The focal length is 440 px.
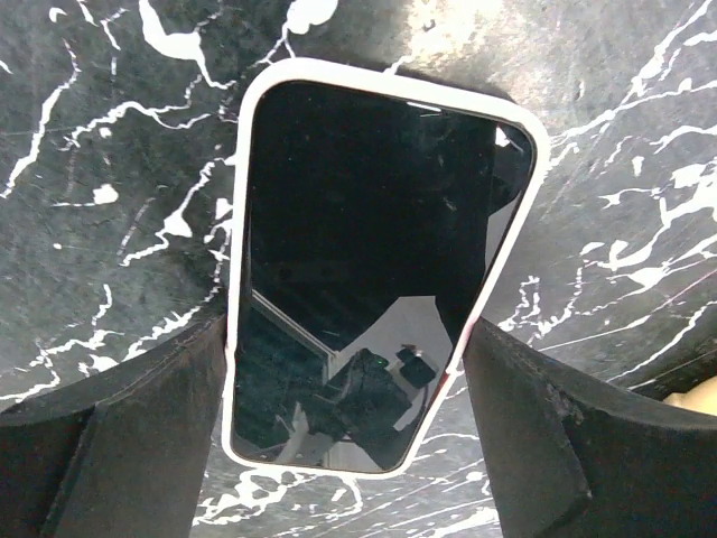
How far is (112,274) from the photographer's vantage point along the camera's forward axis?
5.48 inches

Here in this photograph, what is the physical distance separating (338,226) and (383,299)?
1.10 inches

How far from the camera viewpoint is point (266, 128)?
0.351 ft

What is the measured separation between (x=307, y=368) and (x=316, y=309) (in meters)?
0.03

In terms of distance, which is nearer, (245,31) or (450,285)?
(245,31)

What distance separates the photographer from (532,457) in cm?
9.3

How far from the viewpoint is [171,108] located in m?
0.11

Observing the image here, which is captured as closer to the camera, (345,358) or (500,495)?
(500,495)

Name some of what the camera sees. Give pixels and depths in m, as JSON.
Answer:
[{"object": "glossy black-screened phone", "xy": [375, 269], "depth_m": 0.129}]

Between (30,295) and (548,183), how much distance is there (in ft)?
0.55

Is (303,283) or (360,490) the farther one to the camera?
(360,490)

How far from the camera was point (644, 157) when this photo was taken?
0.12 m

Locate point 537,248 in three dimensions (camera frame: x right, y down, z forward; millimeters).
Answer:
(57, -7, 134)

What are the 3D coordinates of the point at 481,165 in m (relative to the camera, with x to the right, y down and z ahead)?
(0.033, -0.027, 0.112)

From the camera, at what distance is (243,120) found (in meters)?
0.11

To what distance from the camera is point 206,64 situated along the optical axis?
0.10 metres

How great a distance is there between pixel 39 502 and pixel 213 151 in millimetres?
86

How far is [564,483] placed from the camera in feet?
0.26
